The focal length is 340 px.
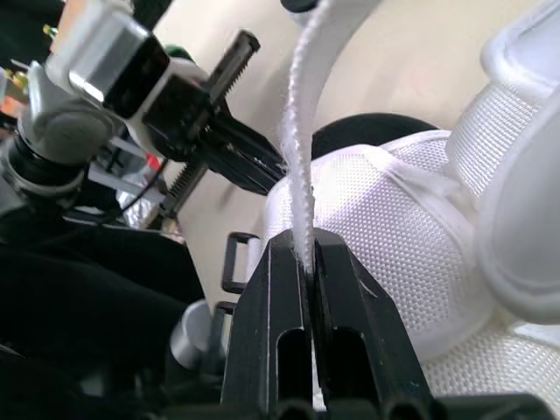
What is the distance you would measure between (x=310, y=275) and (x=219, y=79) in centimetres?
15.1

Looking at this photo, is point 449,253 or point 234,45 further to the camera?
point 234,45

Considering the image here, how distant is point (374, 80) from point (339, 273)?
0.570 feet

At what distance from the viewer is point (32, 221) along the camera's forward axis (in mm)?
319

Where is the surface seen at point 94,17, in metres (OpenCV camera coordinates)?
(-0.083, -0.086, 0.148)

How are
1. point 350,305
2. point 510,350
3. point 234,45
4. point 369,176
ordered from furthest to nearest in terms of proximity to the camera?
point 234,45, point 369,176, point 510,350, point 350,305

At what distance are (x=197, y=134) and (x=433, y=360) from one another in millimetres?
162

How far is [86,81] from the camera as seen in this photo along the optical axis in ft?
0.507

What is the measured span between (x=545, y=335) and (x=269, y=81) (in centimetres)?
26.2

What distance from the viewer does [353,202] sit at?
133 millimetres

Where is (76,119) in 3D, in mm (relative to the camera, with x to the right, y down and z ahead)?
(-151, -69, 248)

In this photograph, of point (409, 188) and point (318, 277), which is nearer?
point (318, 277)

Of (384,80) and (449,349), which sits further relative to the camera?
(384,80)

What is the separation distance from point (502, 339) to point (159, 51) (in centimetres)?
18.8

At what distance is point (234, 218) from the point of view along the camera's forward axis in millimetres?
262

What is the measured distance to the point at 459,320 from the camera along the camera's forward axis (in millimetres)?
102

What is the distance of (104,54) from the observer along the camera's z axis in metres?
0.152

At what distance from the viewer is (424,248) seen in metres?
0.113

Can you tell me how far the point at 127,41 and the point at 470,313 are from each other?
0.173 m

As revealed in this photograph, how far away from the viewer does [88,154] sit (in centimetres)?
28.4

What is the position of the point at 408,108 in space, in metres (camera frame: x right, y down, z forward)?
(0.069, -0.057, 0.186)

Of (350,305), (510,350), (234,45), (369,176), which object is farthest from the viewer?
(234,45)

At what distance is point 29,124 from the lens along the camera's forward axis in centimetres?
24.7
